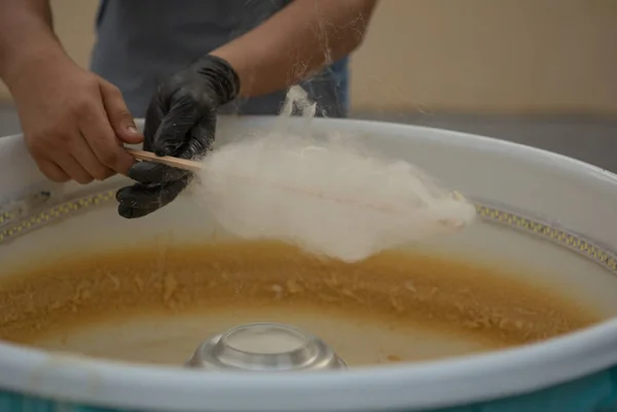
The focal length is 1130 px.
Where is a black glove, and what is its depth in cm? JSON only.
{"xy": [178, 132], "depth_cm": 124.8}
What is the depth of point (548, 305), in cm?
124.7
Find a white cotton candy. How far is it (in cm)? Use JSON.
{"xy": [323, 195], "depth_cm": 112.6}
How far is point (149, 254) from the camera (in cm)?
136.9
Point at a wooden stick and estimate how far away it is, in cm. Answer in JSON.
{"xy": [166, 160], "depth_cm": 120.1}
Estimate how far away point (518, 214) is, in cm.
129.7
